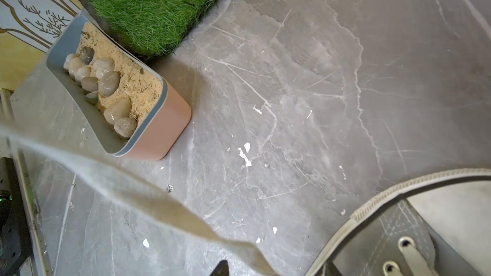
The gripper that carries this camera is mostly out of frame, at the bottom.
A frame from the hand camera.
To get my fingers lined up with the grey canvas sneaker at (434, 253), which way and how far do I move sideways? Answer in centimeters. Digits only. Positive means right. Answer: +8.5
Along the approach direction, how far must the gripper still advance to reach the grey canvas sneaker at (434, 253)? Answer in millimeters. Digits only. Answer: 9
